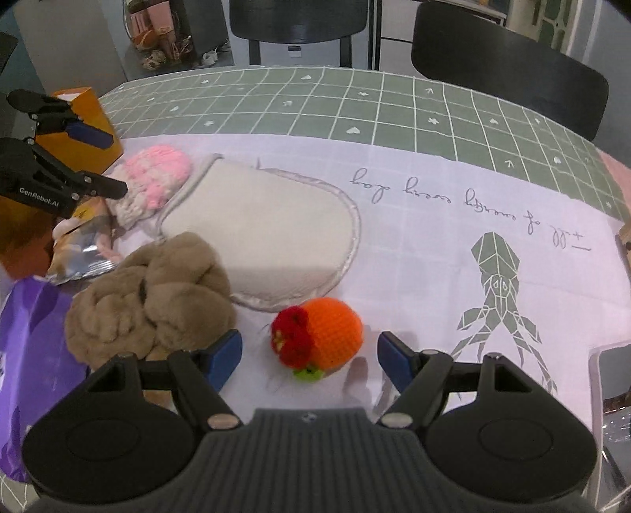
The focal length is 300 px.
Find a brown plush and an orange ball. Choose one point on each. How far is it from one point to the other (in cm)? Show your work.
Brown plush: pixel (154, 299), depth ≈ 15.5 cm
Orange ball: pixel (323, 336), depth ≈ 15.2 cm
Gap in the image plane ≈ 10.0 cm
Depth gap = 15.5 − 15.2 = 0.3 cm
Distance = √(gap in the image plane² + depth gap²) = √(10.0² + 0.3²) = 10.0 cm
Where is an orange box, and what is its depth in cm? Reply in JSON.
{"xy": [92, 118], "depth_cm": 26.1}
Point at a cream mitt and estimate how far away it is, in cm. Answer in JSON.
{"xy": [260, 233], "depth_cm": 23.6}
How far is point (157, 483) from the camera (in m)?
0.036
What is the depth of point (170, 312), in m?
0.151
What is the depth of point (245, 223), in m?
0.239
